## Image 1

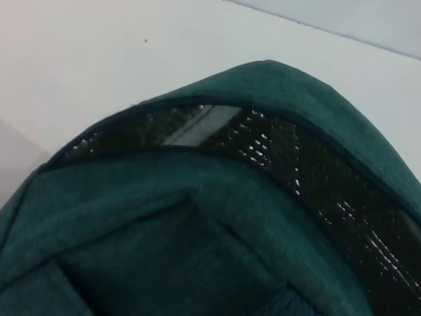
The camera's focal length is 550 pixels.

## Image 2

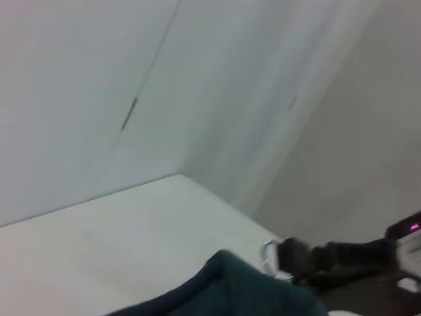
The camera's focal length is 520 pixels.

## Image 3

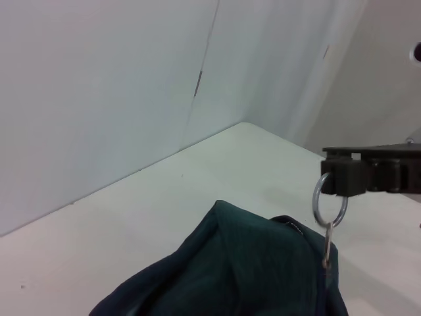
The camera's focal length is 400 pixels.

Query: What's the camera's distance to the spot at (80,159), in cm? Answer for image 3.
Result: Approximately 47.1 cm.
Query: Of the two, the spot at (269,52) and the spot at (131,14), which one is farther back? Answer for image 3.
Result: I think the spot at (269,52).
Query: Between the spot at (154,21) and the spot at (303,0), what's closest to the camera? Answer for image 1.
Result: The spot at (154,21) is closer to the camera.
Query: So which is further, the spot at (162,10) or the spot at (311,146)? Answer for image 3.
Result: It's the spot at (311,146).
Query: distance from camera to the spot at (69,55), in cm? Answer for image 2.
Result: About 46.4 cm.
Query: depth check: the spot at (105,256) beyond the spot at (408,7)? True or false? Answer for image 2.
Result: false
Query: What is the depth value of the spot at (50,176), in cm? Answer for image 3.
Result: I'd say 44.2 cm.
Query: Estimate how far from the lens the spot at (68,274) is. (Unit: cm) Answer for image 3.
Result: Depth: 41.1 cm.
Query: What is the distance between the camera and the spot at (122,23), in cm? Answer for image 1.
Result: 42.4 cm, roughly.
